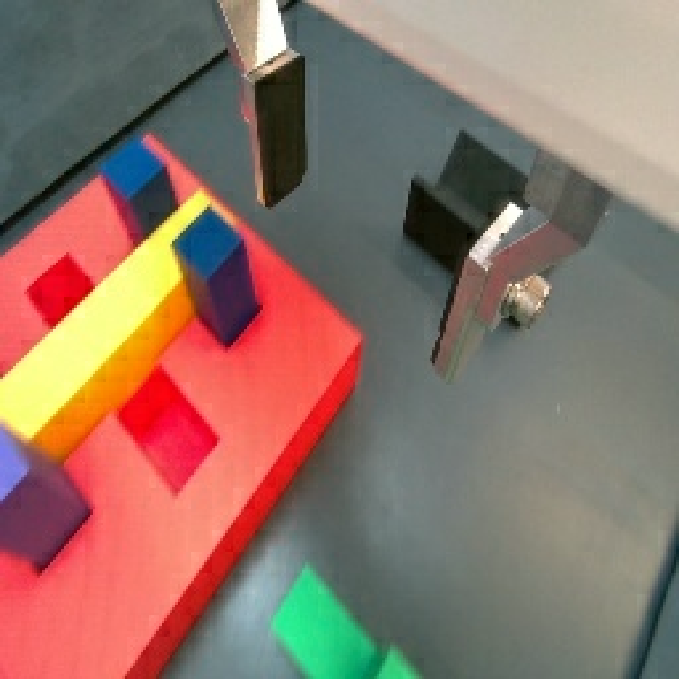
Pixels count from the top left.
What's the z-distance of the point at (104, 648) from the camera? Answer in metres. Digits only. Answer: 0.206
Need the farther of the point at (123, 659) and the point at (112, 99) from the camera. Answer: point at (112, 99)
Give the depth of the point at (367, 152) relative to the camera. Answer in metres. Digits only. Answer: 0.421
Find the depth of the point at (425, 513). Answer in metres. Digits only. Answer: 0.286
